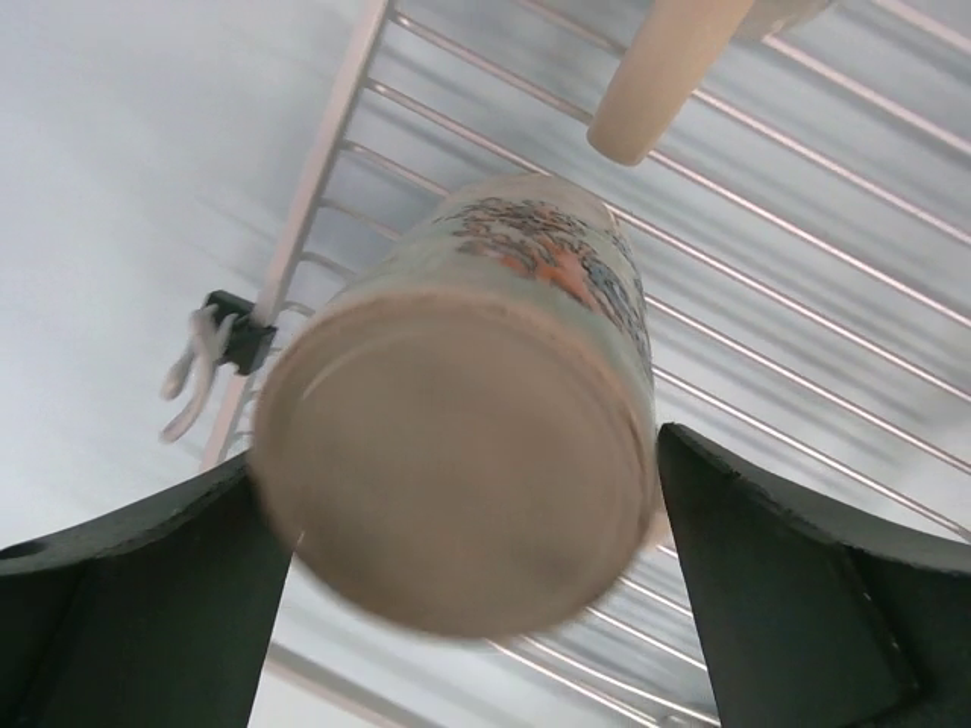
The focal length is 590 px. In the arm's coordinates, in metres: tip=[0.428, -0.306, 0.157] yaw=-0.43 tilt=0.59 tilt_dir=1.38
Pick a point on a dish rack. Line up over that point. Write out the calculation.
Dish rack: at (642, 704)
Spot straight below the gripper: (483, 438)
Error right in the image ≈ 0.069 m
Error up in the image ≈ -0.238 m
Image right, in the arm's axes = (cos(yaw), sin(yaw)) = (cos(-0.43), sin(-0.43)) = (0.909, -0.417)
Image up, in the arm's axes = (-sin(yaw), cos(yaw)) = (0.417, 0.909)
Move = error right * image right + error up * image up = 0.069 * (0.909, -0.417) + (-0.238) * (0.417, 0.909) = (-0.037, -0.245) m
New position = tip + move = (0.428, -0.306) + (-0.037, -0.245) = (0.391, -0.551) m
Distance to move = sqrt((-0.037)^2 + (-0.245)^2) = 0.248 m
Lined up to begin with (within 0.02 m)? 0.248 >= 0.02, so no
